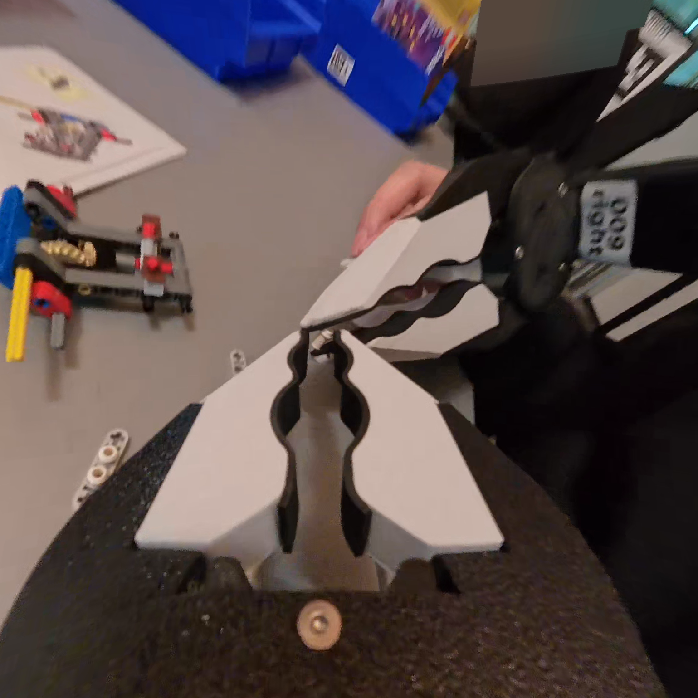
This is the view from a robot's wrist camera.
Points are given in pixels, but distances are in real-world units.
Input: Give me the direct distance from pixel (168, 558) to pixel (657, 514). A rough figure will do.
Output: 0.25 meters
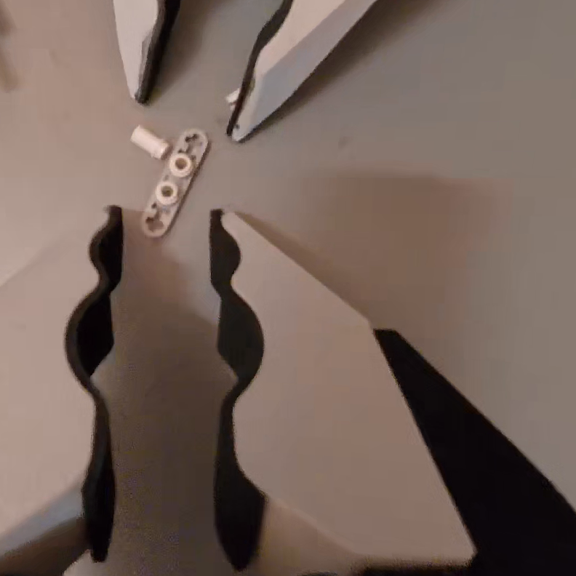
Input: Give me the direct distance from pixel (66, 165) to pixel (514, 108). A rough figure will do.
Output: 0.13 meters
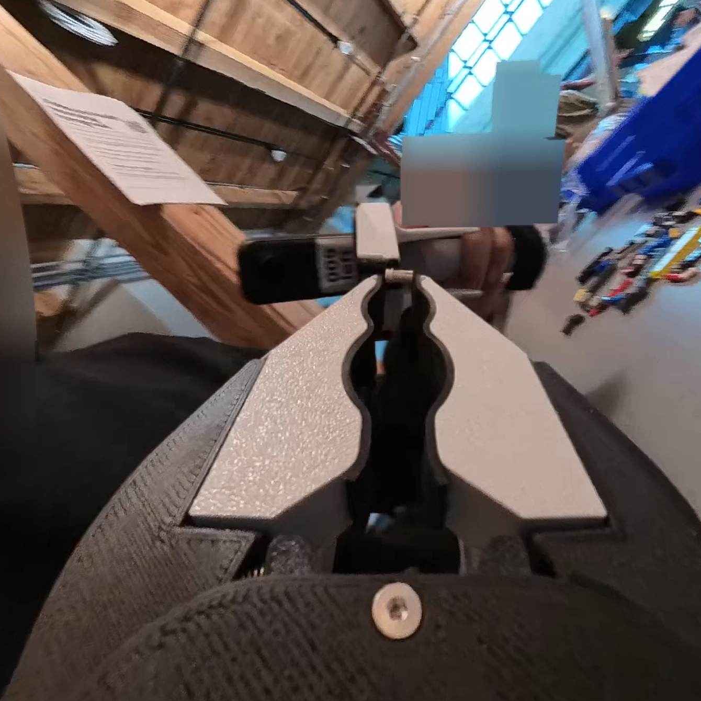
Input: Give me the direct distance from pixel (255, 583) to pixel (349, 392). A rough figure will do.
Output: 0.04 meters
